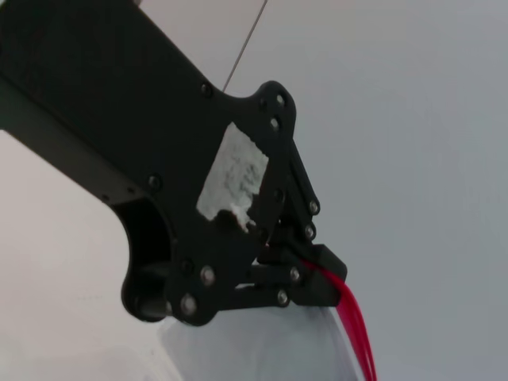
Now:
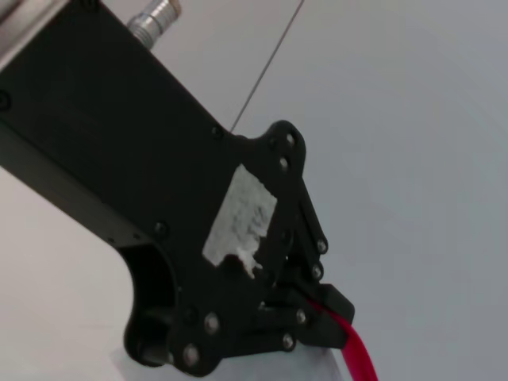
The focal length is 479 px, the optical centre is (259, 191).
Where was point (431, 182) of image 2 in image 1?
[417, 136]
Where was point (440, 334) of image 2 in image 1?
[430, 282]
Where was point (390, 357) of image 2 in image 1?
[383, 307]
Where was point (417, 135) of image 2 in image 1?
[402, 90]
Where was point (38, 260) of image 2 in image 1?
[33, 235]
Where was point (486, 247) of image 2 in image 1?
[472, 195]
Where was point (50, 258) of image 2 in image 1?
[45, 232]
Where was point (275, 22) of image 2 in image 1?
out of view
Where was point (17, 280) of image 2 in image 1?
[14, 256]
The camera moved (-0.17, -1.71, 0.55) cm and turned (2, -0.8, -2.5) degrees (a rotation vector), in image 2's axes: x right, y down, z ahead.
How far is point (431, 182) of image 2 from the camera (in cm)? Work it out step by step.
In image 1: (417, 136)
Lens distortion: small
With the camera's turn undone = (417, 136) rotated by (-2, 0.8, 2.5) degrees = (426, 160)
Disparity in y = 160 - 182 = -22 px
Pixels from centre = 160 - 191 = -31 px
Depth = (focal length * move down - pixels from centre * move ahead) / disparity = (479 * (-1.71) - (-31) * 0.55) / (-22) = (-819.09 - (-17.05)) / (-22) = -802.04 / (-22) = 36.5 cm
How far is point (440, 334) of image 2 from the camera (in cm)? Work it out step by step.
In image 1: (430, 282)
Lens distortion: small
With the camera's turn undone = (430, 282) rotated by (-2, 0.8, 2.5) degrees = (434, 308)
Disparity in y = 308 - 334 = -26 px
Pixels from centre = 308 - 191 = 117 px
Depth = (focal length * move down - pixels from centre * move ahead) / disparity = (479 * (-1.71) - 117 * 0.55) / (-26) = (-819.09 - 64.35) / (-26) = -883.44 / (-26) = 34.0 cm
